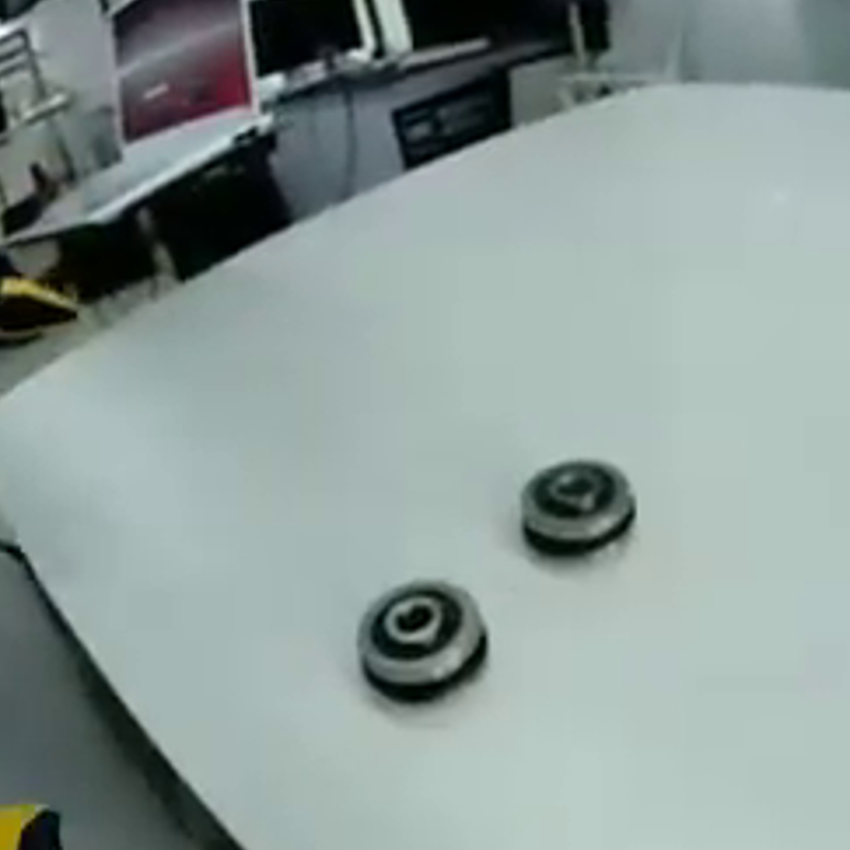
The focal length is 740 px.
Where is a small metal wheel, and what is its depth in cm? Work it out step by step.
Location: (425, 641)
Edges: (364, 670), (476, 614)
Span in the image = √((476 - 364)² + (670 - 614)²) = 125 px
Real span ≈ 4.0 cm
Depth = focal length · real span / span in the image = 740 · 4.0 / 125 = 23.7 cm
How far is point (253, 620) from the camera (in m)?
0.278
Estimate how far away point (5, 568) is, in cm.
33.6
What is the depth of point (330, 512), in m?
0.326
